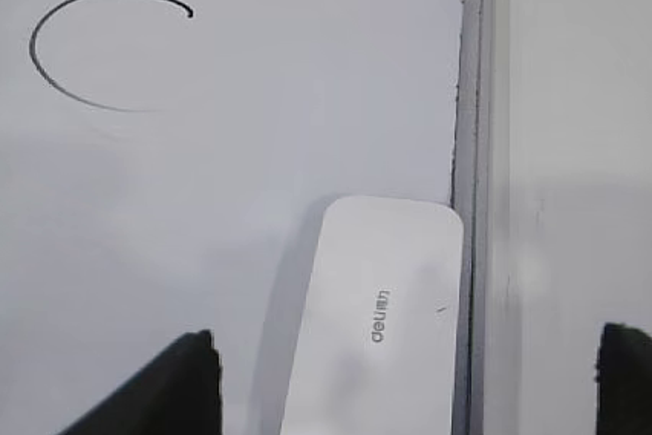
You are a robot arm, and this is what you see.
fingertips to the white eraser located at <375, 354> along approach axis - 13.7 cm
the white eraser located at <375, 354> left-right offset - 0.9 cm to the left
